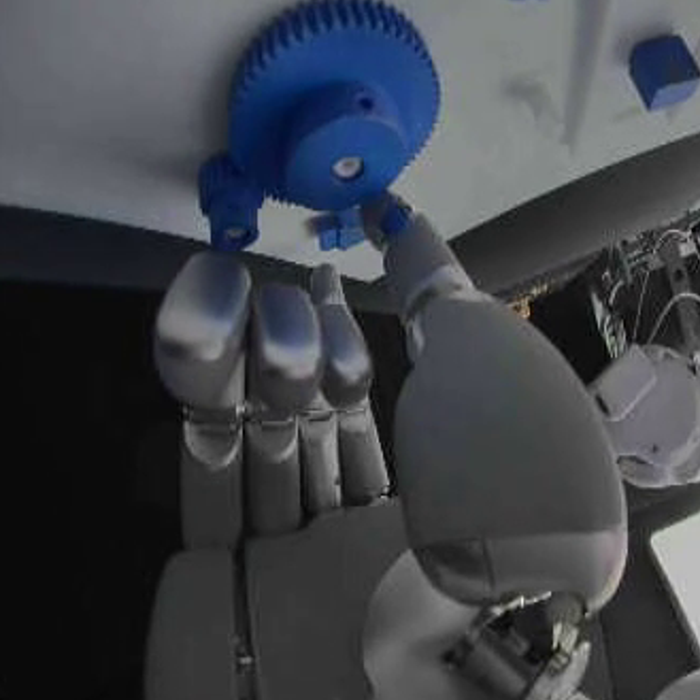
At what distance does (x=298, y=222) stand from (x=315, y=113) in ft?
0.278

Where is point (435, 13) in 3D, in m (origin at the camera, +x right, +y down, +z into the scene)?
(0.021, -0.075, 0.056)

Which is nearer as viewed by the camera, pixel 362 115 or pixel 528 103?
pixel 362 115

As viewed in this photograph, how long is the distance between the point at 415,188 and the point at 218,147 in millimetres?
98

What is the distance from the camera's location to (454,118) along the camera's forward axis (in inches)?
3.78

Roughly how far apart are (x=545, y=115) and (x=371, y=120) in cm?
9.9

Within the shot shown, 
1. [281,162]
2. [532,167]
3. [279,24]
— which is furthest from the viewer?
[532,167]

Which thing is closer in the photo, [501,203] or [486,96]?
[486,96]

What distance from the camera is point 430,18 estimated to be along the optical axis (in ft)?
0.187

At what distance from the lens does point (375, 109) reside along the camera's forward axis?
61 millimetres

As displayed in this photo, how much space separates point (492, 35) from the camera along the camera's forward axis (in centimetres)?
6.1

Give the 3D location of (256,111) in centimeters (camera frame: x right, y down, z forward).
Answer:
(-2.6, -4.8, 6.3)

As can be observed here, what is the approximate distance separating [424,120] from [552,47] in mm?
55

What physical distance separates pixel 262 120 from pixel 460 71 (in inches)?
2.63

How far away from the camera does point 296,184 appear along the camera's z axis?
0.256 ft

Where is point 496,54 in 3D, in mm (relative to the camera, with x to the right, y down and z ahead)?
(47, -80, 68)

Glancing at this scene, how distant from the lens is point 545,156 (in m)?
0.124

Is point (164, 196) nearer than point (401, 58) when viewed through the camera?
No

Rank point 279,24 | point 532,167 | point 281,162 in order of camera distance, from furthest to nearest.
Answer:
point 532,167 → point 281,162 → point 279,24

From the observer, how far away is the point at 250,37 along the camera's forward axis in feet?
0.177

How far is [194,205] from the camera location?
103mm

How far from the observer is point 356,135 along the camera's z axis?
0.065m

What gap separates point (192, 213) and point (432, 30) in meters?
0.104
